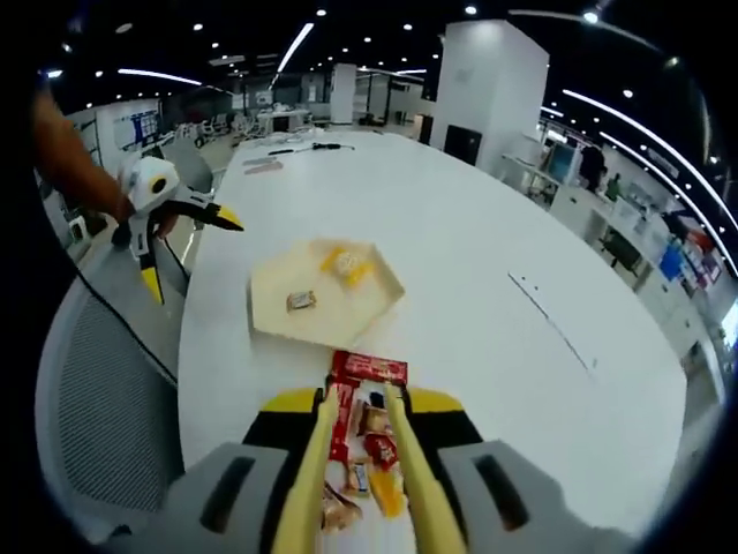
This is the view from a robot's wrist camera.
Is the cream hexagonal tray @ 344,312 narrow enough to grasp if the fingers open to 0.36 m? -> yes
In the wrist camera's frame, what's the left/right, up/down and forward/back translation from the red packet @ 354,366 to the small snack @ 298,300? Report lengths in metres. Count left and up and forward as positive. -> 0.079, 0.068, 0.064
